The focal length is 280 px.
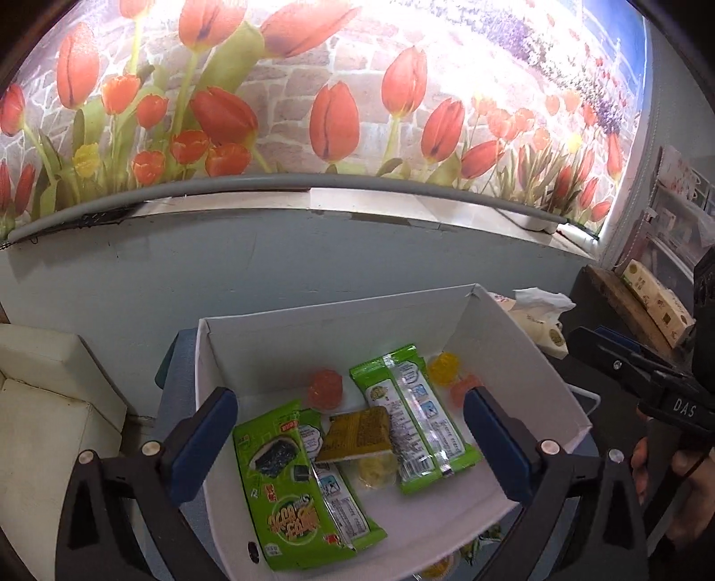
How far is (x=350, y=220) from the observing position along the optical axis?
37.3 cm

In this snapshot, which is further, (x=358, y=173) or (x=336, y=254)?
(x=336, y=254)

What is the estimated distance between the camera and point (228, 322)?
0.659 ft

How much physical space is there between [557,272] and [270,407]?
0.642 metres

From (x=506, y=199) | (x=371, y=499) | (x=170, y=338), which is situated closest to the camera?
(x=371, y=499)

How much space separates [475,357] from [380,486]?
183 mm

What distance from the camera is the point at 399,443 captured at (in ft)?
0.766

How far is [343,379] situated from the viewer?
1.001 feet

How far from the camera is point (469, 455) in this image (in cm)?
21.8

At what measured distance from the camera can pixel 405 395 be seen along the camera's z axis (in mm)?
268

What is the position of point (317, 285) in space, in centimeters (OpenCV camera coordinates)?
(-5.5, -3.7, 43.1)

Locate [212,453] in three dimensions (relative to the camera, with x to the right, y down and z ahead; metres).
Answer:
(-0.050, 0.052, 0.079)

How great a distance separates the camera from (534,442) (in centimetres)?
6.6

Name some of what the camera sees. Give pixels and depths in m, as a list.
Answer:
- seaweed pack [286,487]: 0.179 m
- yellow jelly cup [378,471]: 0.219 m
- brown sachet [357,433]: 0.222 m
- white box [527,357]: 0.233 m

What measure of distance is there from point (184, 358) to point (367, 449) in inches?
9.81

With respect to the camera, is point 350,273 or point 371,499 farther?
point 350,273

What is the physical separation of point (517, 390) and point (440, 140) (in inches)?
12.71

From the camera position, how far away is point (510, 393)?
10.03 inches
